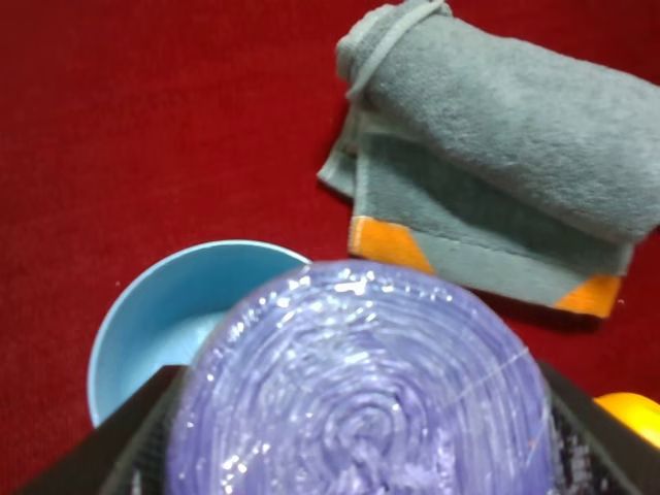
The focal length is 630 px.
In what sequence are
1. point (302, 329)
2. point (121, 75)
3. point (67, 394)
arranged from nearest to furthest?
point (302, 329)
point (67, 394)
point (121, 75)

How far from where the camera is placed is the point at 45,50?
357 millimetres

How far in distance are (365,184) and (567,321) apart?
0.428 feet

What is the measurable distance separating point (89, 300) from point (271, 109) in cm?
14.4

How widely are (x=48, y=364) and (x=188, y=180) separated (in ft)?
0.375

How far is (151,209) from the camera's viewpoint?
13.05 inches

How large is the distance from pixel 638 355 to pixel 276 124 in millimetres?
232

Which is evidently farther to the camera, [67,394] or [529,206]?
[529,206]

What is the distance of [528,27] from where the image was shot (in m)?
0.401

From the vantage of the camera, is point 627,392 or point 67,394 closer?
point 67,394

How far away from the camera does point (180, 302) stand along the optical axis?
295mm

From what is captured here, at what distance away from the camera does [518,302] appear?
0.337 meters

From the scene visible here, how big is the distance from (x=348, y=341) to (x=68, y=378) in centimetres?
24.5

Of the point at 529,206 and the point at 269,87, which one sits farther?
the point at 269,87

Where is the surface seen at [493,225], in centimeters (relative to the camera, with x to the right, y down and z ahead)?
(8.4, -1.3, 32.7)

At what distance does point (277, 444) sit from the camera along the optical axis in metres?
0.086

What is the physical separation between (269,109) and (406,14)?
0.098 m

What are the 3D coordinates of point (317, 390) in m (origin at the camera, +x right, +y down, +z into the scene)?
(-0.002, 0.020, 0.090)

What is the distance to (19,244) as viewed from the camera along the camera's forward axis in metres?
0.317

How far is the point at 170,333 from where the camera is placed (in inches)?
11.92

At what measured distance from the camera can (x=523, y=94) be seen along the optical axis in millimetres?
301

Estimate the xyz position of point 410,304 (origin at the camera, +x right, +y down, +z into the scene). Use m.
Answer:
(0.012, 0.009, 0.097)

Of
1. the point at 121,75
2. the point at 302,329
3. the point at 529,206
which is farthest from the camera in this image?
the point at 121,75
